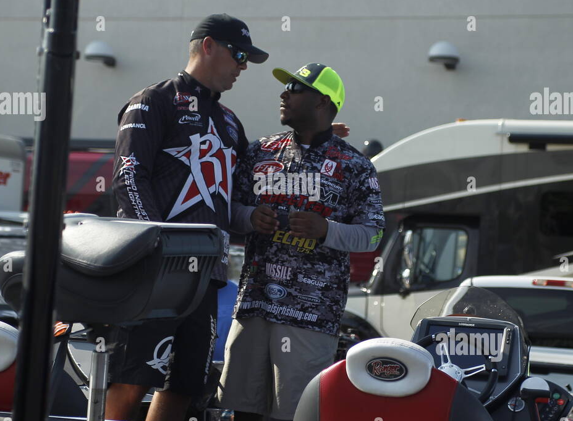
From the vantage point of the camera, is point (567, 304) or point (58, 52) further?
point (567, 304)

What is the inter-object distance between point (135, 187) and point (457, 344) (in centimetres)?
156

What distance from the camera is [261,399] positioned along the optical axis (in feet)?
12.1

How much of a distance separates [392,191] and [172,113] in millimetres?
6345

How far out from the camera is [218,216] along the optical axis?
3439 millimetres

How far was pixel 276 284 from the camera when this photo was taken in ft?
12.1

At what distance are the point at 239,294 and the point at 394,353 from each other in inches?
64.5

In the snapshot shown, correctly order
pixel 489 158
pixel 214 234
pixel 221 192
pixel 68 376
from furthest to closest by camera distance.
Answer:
pixel 489 158, pixel 221 192, pixel 68 376, pixel 214 234

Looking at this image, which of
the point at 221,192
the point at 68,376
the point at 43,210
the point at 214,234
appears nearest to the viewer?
the point at 43,210

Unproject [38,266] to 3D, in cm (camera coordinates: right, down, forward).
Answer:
(-34, 8, 125)

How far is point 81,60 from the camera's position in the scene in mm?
18043

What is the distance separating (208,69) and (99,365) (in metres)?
1.85

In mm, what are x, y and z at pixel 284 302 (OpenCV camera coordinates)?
(-7, 366, 3665)

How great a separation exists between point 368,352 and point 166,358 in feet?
3.40

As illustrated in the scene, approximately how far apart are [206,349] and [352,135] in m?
13.8

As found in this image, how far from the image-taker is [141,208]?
10.6 feet

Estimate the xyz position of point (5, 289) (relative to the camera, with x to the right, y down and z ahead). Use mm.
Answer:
(-650, 184, 2125)

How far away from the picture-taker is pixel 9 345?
2485mm

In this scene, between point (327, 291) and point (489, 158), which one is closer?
point (327, 291)

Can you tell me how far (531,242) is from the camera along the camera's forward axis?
9350 mm

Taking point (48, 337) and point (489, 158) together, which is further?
point (489, 158)

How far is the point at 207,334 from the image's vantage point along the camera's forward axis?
3188 mm

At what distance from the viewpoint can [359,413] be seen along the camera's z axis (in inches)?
91.5
